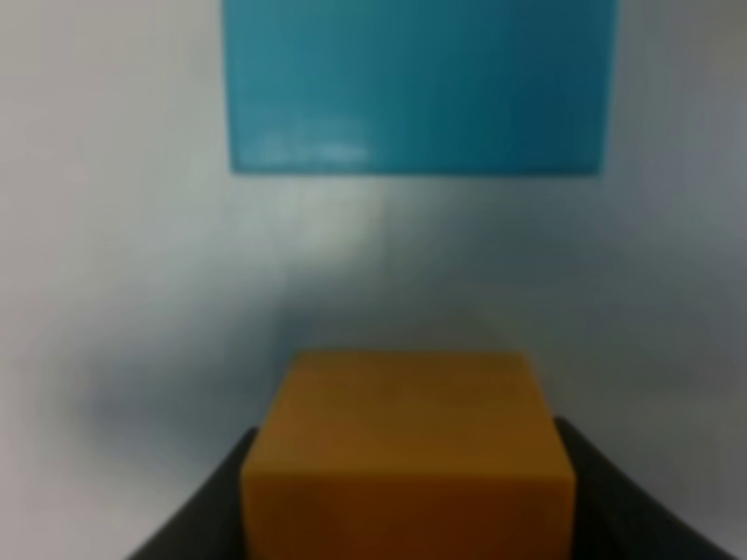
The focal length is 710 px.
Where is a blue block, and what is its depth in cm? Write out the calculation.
Location: (346, 86)
Edge pixels: (228, 87), (609, 87)
Size in the image = 609 - 228 = 381 px
Physical size ≈ 6.3 cm
Distance from the camera = focal length × physical size / size in the image = 710 × 6.3 / 381 = 11.7 cm
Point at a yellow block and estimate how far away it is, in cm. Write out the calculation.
Location: (390, 455)
Edge pixels: (249, 455), (565, 455)
Size in the image = 565 - 249 = 316 px
Physical size ≈ 4.5 cm
Distance from the camera = focal length × physical size / size in the image = 710 × 4.5 / 316 = 10.1 cm
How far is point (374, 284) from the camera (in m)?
0.127
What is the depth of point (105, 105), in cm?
12.1
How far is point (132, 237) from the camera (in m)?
0.126
